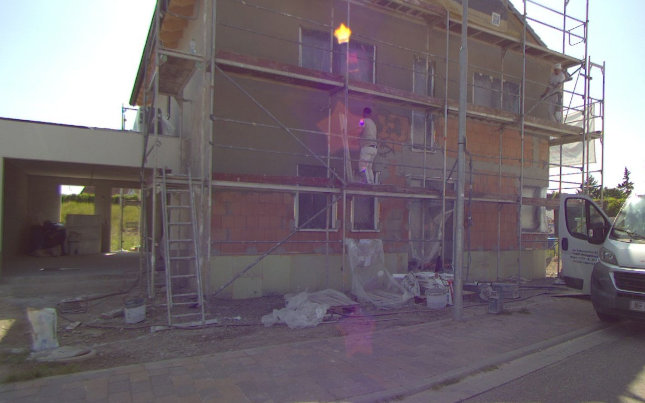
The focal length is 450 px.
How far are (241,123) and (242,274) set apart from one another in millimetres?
2853

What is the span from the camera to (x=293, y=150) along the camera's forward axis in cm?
847

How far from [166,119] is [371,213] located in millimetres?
6047

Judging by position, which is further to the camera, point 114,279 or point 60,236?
point 60,236

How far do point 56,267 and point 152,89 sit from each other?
5.17 m

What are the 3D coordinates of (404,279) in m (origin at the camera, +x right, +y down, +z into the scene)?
(1.58, 1.42, 8.40)

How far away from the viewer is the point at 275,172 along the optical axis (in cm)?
832

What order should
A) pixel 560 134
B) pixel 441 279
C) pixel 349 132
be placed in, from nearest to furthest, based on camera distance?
pixel 441 279
pixel 349 132
pixel 560 134

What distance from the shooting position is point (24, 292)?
9.01 m

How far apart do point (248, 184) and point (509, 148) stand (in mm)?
7837

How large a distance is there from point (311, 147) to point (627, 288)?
6.34m

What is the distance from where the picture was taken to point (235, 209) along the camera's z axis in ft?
29.5

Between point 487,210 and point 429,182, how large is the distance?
214 centimetres

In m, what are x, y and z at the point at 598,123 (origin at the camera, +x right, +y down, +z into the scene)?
(8.17, -2.23, 12.55)

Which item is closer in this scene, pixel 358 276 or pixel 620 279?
pixel 620 279

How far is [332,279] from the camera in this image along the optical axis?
9.89 meters

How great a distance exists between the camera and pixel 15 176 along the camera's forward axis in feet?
46.5

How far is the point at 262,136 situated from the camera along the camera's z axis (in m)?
9.24

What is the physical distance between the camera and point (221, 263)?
8.87 metres

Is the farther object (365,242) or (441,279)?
(365,242)

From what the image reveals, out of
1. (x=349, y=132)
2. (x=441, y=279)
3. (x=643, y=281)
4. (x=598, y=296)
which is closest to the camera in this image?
(x=643, y=281)

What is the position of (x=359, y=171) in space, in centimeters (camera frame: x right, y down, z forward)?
(78, -61, 938)

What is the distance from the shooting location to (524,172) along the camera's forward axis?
12.7m
